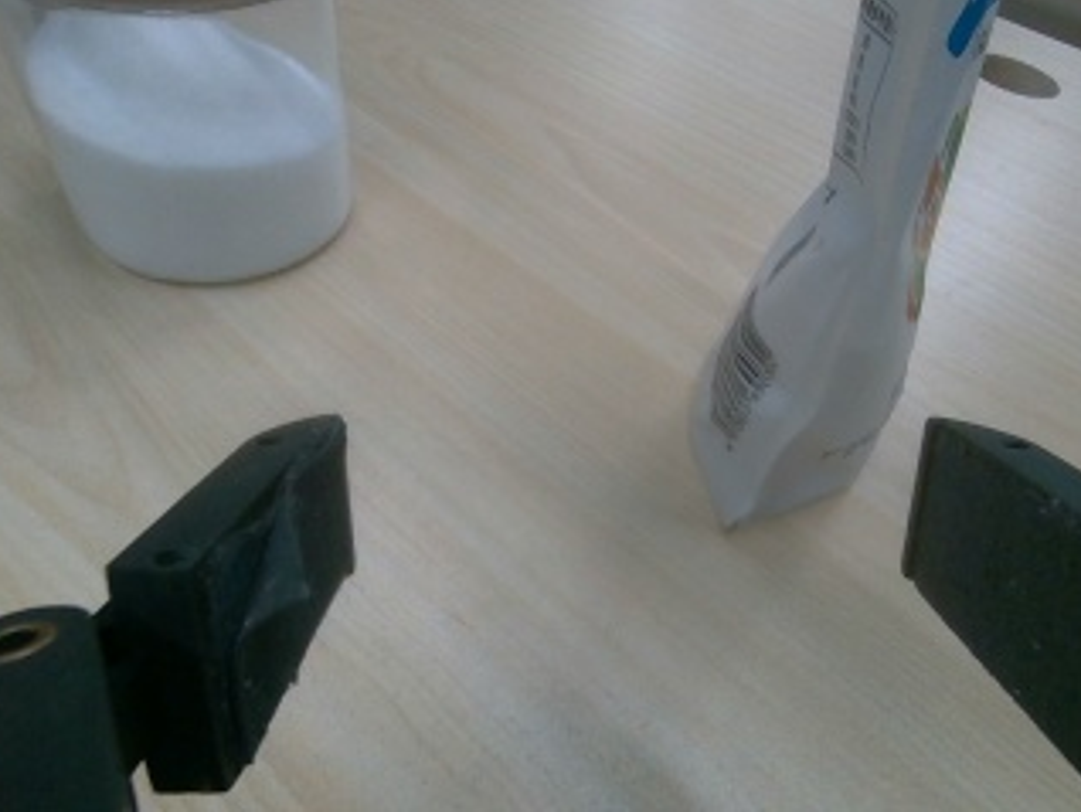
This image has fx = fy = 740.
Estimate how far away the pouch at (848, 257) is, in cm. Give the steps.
Real span ≈ 3.0 cm
Endpoints: (781, 229), (922, 289)
Apparent span = sqrt((922 - 781)^2 + (289 - 229)^2) = 153 px
Distance from the camera = focal length * real span / apparent span = 740 * 3.0 / 153 = 14.5 cm
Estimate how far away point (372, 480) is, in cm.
17.4
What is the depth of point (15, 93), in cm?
25.9
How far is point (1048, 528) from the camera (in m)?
0.076
